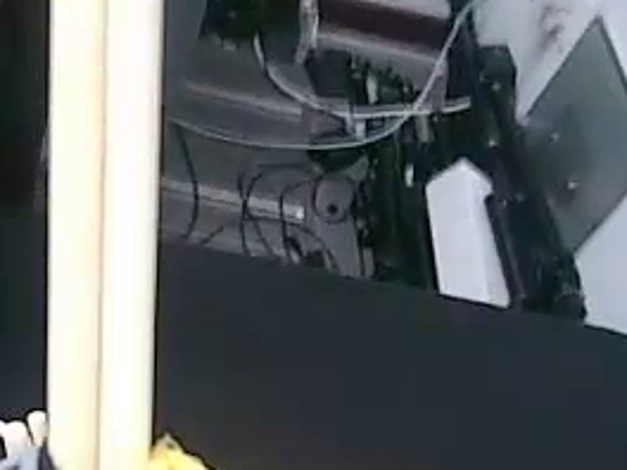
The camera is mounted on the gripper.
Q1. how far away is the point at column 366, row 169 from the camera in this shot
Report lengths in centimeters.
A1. 193.9 centimeters.

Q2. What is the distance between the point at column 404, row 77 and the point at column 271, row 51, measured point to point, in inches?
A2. 10.1 inches.

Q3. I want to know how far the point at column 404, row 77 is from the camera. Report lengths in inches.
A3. 83.6 inches.

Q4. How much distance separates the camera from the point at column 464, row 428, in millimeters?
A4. 539 millimeters.

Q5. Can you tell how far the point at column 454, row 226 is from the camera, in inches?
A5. 66.7 inches.

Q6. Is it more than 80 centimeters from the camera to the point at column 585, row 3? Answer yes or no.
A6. Yes.

